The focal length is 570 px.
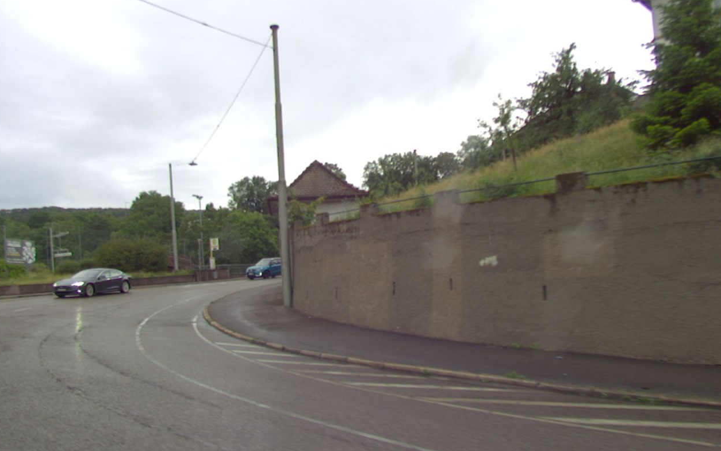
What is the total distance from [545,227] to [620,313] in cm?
212

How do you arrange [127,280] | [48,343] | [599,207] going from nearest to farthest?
[599,207] → [48,343] → [127,280]

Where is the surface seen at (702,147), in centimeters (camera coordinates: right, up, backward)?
(726, 159, -1272)

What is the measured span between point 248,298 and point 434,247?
19.5 metres

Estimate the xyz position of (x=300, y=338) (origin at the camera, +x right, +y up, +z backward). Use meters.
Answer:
(-1.63, -2.99, -15.38)

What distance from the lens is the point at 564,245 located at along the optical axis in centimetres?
1124

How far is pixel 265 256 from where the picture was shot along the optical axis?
7658cm

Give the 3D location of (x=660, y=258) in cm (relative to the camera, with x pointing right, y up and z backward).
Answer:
(517, -57, -1013)

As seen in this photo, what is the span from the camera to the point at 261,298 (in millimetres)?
30392

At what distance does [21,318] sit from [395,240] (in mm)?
16937

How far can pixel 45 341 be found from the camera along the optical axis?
15.1 m

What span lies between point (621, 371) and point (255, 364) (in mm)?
6778

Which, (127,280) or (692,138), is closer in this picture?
(692,138)

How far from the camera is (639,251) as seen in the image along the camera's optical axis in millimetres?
10417

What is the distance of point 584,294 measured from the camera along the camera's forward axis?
1089 cm

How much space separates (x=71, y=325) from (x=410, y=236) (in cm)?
1346

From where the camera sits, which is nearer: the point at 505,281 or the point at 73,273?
the point at 505,281

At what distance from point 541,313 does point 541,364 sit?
1311 mm

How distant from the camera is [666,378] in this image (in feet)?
29.6

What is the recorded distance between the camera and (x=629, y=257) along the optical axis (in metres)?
10.5

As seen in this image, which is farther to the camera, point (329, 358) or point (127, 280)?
point (127, 280)

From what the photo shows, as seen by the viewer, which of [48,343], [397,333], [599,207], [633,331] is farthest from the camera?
[48,343]

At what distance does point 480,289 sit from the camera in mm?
12441
